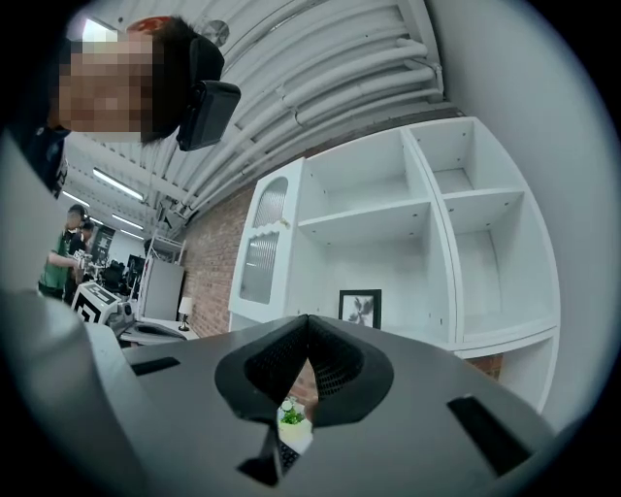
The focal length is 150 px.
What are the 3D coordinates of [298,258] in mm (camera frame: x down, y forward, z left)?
(41, 472, 40)

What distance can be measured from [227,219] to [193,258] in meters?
1.03

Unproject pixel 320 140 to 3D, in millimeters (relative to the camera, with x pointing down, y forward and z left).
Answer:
(-907, 1097, -84)

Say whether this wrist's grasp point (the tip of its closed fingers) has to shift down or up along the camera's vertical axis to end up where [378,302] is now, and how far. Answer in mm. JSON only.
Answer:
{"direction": "down", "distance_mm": 84}

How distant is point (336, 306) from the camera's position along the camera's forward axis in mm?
566

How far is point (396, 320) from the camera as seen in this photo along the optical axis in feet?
1.44

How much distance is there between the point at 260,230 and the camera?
56.8 centimetres

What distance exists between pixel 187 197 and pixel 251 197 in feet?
4.53

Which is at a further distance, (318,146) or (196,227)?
(196,227)

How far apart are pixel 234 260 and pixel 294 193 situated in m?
0.97

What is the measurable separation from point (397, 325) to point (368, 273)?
0.720 feet

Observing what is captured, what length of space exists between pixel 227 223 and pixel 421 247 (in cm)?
175.0

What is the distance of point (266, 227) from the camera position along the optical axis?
552mm

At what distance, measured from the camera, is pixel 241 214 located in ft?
4.65

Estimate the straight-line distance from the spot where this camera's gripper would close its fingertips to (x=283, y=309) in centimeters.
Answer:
31.9

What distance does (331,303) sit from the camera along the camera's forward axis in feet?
1.90

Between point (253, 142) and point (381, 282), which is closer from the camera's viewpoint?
point (381, 282)

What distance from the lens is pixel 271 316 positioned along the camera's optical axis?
1.324ft

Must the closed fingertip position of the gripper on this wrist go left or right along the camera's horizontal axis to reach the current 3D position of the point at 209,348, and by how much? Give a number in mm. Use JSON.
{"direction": "left", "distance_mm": 35}

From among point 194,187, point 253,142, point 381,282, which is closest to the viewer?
point 381,282

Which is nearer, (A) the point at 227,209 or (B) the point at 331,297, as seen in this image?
(B) the point at 331,297

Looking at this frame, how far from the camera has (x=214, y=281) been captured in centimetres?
130.9

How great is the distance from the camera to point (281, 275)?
0.43 meters

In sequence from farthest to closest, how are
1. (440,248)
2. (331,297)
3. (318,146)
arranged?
1. (318,146)
2. (331,297)
3. (440,248)

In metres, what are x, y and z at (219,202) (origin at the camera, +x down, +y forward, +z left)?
(-0.666, 1.981, 1.388)

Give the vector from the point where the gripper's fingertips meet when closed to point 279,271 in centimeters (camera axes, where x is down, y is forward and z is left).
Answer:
(2.5, 33.5, 8.8)

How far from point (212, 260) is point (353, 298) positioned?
65.18 inches
